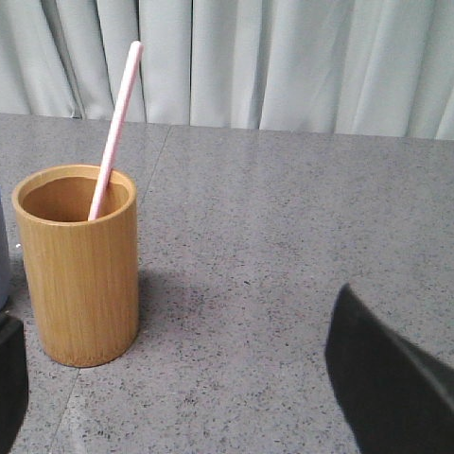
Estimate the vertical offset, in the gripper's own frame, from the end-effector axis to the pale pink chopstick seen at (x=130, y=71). Up: 2.0in
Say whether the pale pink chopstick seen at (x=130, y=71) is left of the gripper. Yes
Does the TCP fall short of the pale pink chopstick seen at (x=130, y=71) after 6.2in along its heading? Yes
